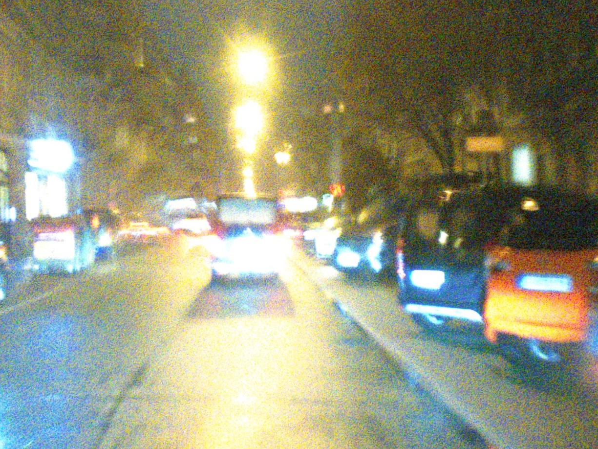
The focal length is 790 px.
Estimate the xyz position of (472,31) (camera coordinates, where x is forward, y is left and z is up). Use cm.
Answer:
(1878, -409, 433)

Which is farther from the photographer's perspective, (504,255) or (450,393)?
(504,255)

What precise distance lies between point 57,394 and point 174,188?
6194 cm

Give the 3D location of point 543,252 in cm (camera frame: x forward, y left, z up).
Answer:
(732, -222, -24)

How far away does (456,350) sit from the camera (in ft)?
30.2

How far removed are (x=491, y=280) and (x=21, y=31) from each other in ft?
78.5

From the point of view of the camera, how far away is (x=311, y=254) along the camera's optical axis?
980 inches

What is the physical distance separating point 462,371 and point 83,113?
3385 centimetres

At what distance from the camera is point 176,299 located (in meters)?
14.5

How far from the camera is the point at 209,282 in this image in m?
17.9

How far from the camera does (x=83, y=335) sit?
10.3 meters

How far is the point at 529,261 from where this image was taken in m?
7.45

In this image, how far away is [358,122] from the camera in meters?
30.4

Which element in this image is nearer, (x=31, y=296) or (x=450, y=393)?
(x=450, y=393)

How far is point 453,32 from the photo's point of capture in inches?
811

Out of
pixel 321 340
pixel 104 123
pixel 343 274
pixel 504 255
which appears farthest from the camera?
pixel 104 123

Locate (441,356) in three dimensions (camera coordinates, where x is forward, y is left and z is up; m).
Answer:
(9.00, -1.60, -1.41)

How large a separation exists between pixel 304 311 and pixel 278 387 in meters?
5.48

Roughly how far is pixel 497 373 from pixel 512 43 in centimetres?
1242

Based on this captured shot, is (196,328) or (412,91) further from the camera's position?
(412,91)

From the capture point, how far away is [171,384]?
738 centimetres

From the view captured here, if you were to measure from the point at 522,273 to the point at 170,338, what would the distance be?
181 inches

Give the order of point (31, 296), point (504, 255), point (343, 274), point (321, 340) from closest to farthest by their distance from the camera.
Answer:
point (504, 255)
point (321, 340)
point (31, 296)
point (343, 274)
